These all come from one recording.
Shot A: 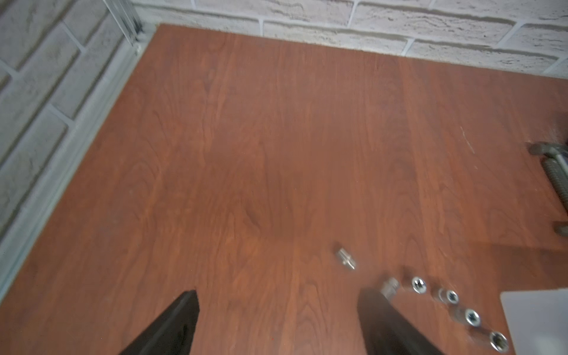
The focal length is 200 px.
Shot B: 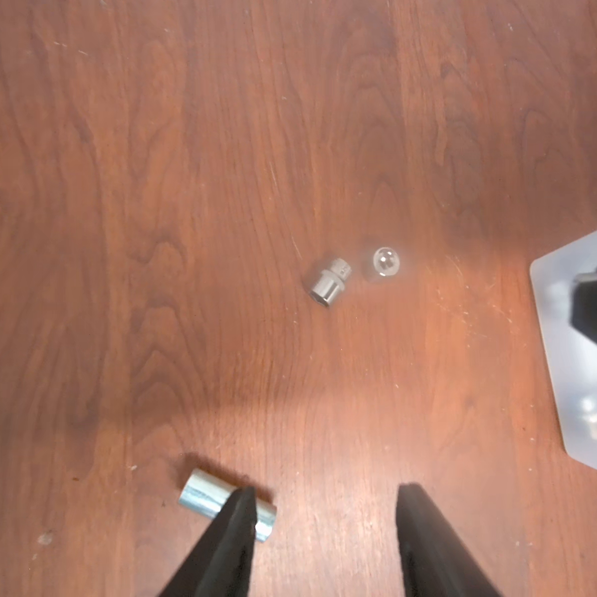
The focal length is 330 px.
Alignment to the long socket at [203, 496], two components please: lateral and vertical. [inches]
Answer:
Left 2.4in and down 2.5in.
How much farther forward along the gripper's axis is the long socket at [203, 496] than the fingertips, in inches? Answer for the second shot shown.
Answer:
Approximately 1.8in.
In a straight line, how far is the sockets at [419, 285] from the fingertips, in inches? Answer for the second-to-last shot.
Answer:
Approximately 9.1in.
